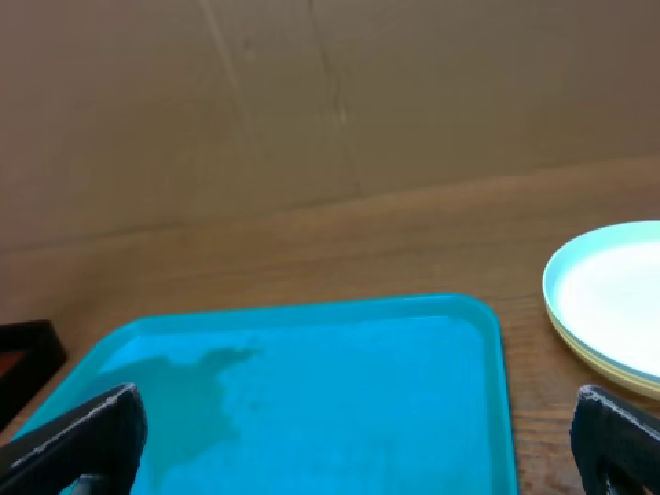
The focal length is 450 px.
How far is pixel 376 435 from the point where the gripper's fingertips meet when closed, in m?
0.234

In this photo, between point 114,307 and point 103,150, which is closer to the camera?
point 114,307

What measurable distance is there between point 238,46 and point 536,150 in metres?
0.415

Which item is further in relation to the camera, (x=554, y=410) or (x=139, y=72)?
(x=139, y=72)

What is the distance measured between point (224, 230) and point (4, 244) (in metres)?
0.537

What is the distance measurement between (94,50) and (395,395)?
24.98 inches

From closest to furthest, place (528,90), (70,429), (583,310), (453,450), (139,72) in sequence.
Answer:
1. (70,429)
2. (453,450)
3. (583,310)
4. (528,90)
5. (139,72)

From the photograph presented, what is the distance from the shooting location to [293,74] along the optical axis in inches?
23.46

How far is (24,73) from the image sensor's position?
69.8cm

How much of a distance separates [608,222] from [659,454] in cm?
43.6

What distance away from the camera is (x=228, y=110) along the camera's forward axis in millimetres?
647

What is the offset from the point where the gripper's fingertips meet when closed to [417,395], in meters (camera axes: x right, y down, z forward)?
(0.059, 0.074, 0.231)

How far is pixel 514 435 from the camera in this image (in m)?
0.278

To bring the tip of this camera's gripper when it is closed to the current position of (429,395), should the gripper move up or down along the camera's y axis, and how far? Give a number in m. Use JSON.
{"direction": "down", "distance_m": 0.074}

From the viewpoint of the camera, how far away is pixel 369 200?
2.083 feet

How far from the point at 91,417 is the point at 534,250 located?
426 millimetres

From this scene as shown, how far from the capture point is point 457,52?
52.8cm

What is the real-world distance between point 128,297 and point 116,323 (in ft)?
0.185

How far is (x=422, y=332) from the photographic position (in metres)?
0.378

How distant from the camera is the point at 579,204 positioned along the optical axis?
47.4 cm

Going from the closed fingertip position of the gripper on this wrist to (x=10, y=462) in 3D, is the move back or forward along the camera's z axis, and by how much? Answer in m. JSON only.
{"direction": "back", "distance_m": 0.031}

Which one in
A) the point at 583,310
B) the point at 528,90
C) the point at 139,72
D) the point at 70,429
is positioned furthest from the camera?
the point at 139,72

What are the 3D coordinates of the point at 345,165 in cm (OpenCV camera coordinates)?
(2.4, -11.8, 64.4)

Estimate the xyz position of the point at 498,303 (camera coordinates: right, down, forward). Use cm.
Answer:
(14.8, 4.9, 38.2)

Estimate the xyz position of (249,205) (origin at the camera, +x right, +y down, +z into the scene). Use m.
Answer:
(-0.127, -0.067, 0.722)

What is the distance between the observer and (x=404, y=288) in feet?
1.445
